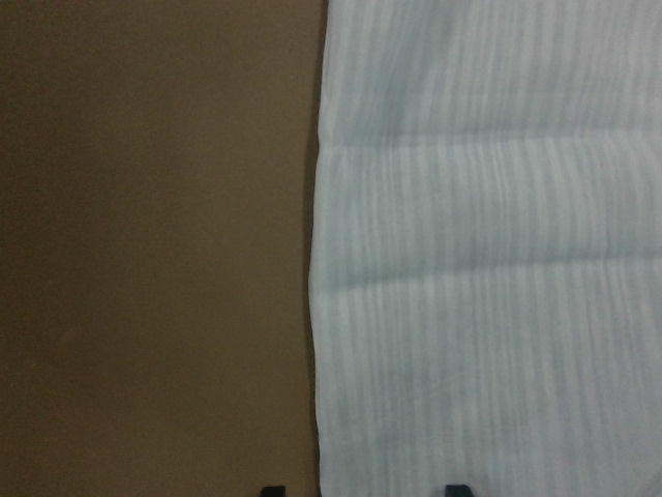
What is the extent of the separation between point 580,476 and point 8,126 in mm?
217

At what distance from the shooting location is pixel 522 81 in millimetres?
151

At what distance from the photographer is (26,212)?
0.517 feet

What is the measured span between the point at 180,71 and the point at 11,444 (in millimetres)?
136

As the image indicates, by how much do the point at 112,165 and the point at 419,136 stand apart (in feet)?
0.327

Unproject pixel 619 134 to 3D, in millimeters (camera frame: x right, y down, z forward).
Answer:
(91, -37, 151)

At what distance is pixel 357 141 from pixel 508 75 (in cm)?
5.2

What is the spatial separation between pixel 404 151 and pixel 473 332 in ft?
0.203

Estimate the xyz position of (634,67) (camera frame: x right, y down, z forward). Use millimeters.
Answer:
(95, -58, 150)

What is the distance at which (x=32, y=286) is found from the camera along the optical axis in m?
0.158

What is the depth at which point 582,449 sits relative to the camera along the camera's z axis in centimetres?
15.3

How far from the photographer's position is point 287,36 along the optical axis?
15.4 centimetres

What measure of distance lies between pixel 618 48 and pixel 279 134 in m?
0.110

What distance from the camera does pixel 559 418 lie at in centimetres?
15.4

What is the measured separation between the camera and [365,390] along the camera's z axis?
15.5 centimetres

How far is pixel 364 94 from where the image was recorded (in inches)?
5.93

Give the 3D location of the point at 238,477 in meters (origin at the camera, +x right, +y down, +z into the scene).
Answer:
(-0.031, 0.075, 0.159)

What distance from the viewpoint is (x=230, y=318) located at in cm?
15.7
